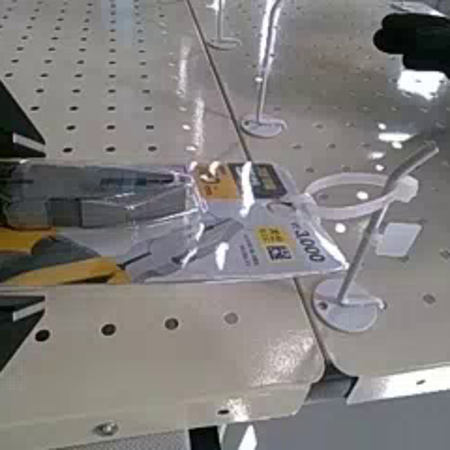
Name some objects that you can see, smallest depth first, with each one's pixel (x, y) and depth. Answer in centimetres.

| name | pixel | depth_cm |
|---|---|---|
| white metal display hook | [340, 302] | 20.7 |
| white metal display hook | [259, 124] | 32.6 |
| white metal display hook | [220, 42] | 44.8 |

